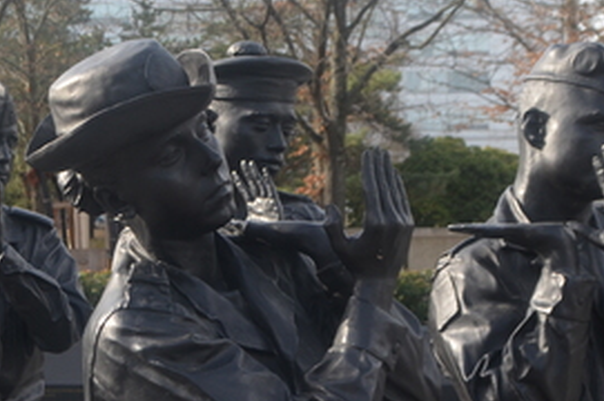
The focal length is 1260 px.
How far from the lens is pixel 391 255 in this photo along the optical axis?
2409mm

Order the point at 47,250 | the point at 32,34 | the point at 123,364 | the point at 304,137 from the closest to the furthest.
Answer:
the point at 123,364, the point at 47,250, the point at 304,137, the point at 32,34

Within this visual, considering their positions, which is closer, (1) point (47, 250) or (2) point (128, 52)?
(2) point (128, 52)

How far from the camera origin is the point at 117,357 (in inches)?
93.5

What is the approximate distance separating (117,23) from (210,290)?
29294 mm

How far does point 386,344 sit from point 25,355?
2.68m

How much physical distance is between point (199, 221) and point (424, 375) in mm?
564

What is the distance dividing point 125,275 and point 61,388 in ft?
26.0

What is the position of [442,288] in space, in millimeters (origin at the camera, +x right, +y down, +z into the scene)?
(361, 230, 3341)

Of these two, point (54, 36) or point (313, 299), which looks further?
point (54, 36)

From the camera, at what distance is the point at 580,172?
3.23 meters

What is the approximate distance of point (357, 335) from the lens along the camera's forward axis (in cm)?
238

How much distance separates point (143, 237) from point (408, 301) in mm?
8814

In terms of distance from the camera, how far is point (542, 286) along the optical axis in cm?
295

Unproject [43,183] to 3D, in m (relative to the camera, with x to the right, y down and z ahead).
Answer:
(-4.47, -0.31, 21.66)

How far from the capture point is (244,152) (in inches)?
214

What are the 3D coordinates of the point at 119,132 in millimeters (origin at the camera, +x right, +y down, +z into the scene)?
(-345, -130, 2389)

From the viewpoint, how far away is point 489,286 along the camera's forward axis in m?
3.23

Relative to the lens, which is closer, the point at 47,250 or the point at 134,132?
the point at 134,132

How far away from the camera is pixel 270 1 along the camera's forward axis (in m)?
15.1

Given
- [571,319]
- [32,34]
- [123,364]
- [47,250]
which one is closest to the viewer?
[123,364]

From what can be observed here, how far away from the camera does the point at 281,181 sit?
23749 millimetres

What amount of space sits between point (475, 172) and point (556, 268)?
23252mm
